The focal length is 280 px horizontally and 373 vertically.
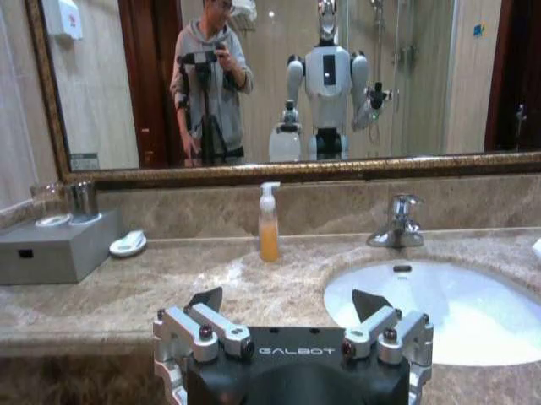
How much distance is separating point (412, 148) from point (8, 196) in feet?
8.735

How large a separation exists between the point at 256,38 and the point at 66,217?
8.675 ft

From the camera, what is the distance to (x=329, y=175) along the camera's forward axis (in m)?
0.815

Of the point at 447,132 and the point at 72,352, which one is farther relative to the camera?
the point at 447,132

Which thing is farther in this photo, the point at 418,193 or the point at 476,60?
the point at 476,60

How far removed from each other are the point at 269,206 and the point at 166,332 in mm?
580

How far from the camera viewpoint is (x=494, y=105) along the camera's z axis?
1830 mm

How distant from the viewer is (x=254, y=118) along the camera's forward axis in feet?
10.285

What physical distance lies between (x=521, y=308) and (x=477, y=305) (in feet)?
0.257

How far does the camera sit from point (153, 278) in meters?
0.691

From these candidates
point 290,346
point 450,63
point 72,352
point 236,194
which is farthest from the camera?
point 450,63

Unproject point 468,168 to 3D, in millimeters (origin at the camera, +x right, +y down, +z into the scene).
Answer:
(563, -80, 788)

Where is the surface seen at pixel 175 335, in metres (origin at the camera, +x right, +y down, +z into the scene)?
(-0.055, 0.055, 0.153)

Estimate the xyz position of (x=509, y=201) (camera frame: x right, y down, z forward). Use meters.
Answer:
(0.686, -0.009, 0.794)

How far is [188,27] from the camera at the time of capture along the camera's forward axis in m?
1.761

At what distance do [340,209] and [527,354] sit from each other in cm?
47.5

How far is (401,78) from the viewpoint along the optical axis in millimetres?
2986

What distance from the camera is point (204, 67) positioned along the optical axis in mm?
1696

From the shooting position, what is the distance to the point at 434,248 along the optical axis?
2.455 feet

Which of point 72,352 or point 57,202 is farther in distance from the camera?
point 57,202

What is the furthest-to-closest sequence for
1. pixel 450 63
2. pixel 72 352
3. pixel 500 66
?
pixel 450 63 > pixel 500 66 > pixel 72 352

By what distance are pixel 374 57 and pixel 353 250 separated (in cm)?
246.4

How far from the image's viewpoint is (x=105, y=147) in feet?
3.949
